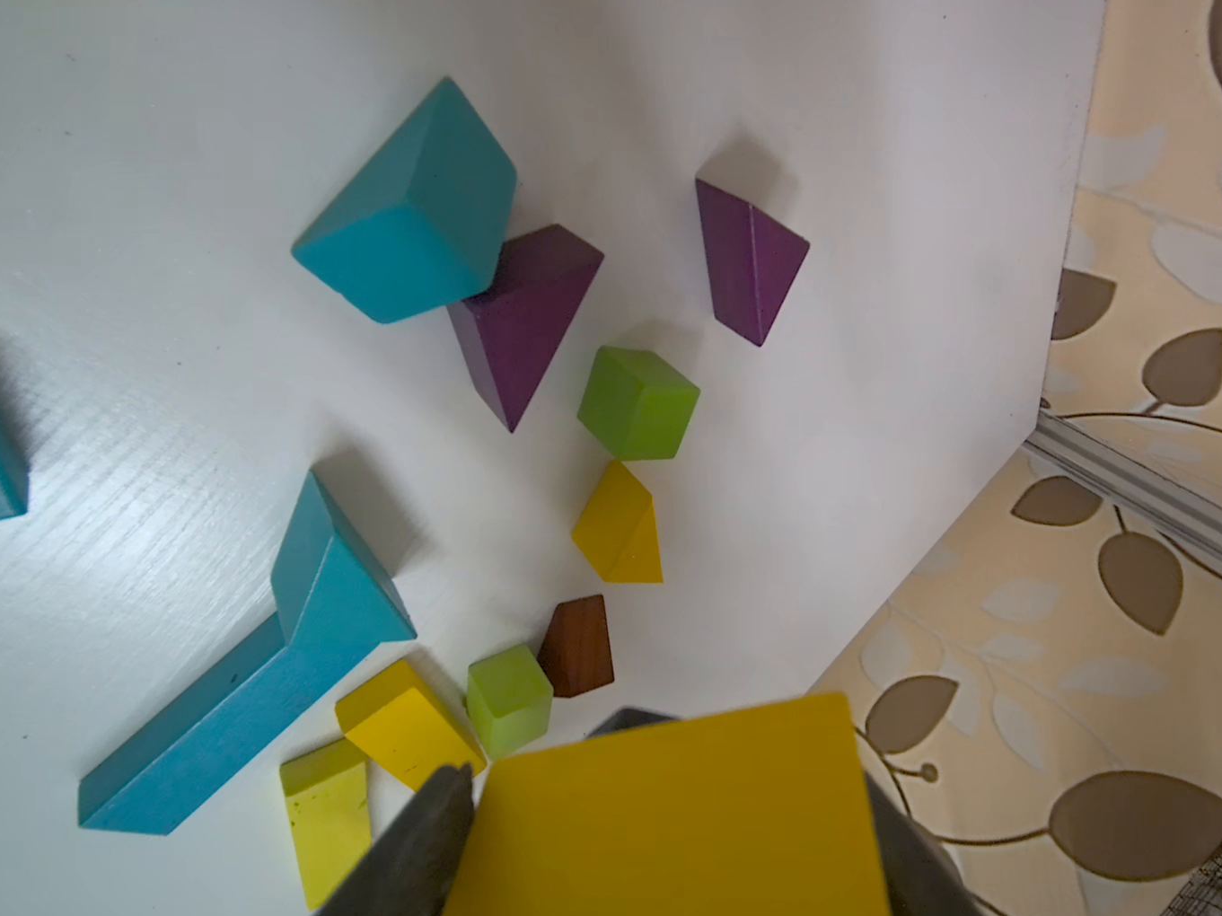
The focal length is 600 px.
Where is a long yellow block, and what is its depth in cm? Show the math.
Pixel: (670, 854)
Endpoints: (443, 911), (874, 832)
Apparent size = sqrt((874 - 443)^2 + (911 - 832)^2) = 438 px
Physical size: about 4.9 cm
Distance from the camera = focal length * physical size / apparent size = 600 * 4.9 / 438 = 6.7 cm
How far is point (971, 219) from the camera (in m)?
0.34
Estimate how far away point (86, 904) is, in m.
0.21
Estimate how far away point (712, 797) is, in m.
0.07
